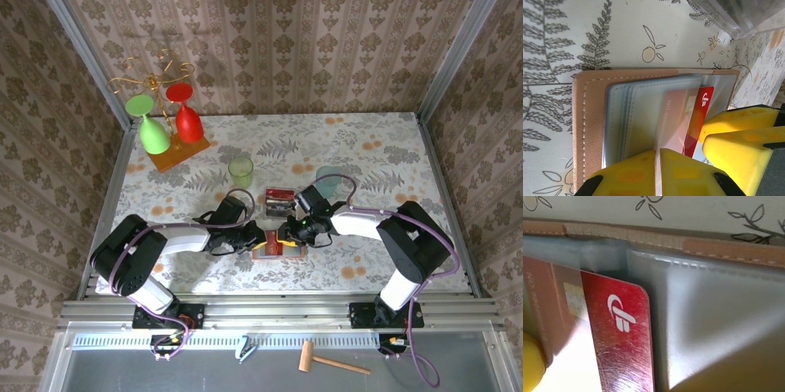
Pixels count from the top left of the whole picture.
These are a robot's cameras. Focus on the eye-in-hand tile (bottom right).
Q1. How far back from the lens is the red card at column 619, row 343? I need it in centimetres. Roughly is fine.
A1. ~9 centimetres

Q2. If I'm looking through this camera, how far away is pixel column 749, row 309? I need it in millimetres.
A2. ~69 millimetres

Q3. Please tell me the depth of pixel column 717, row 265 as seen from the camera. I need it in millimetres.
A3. ~70 millimetres

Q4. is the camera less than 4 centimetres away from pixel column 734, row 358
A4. No

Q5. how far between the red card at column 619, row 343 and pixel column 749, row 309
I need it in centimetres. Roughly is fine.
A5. ~4 centimetres

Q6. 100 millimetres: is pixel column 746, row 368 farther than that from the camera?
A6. No

